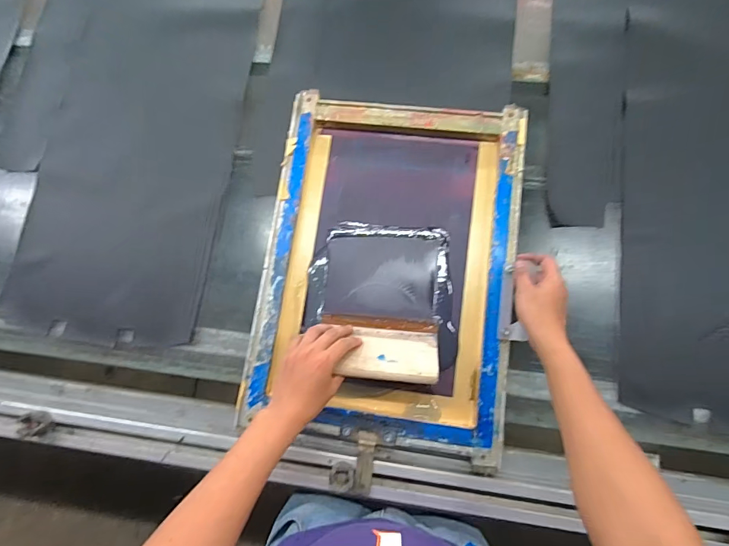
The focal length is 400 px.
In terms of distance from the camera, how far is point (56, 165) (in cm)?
72.3

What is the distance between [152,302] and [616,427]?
0.677 meters

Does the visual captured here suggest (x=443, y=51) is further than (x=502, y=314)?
Yes

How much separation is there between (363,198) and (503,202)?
23.0 cm

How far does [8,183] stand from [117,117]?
22.5 centimetres

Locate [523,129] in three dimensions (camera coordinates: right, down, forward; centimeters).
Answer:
(25.9, -23.4, 65.0)

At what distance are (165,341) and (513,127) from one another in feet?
2.199

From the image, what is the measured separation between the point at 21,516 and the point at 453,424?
1.537 m

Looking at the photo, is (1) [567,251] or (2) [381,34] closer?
(1) [567,251]

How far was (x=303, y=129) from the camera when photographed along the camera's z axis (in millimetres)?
686

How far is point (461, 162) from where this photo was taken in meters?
0.680

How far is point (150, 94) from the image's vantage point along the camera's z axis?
2.424ft

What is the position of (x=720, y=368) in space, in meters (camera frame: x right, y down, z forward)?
(0.542, 0.146, 0.608)

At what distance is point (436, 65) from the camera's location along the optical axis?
721 mm

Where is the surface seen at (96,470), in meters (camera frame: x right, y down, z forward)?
(-0.878, 0.646, 1.307)

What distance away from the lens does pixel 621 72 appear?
675mm

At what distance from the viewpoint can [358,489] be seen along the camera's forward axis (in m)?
0.561

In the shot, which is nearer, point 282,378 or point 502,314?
point 282,378

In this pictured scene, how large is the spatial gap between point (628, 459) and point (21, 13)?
3.941ft

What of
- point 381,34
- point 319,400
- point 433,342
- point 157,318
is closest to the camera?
point 319,400

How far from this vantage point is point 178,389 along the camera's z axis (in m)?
1.296

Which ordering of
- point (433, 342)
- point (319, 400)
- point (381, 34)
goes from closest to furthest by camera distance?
point (319, 400) → point (433, 342) → point (381, 34)

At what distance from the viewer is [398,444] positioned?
584 mm
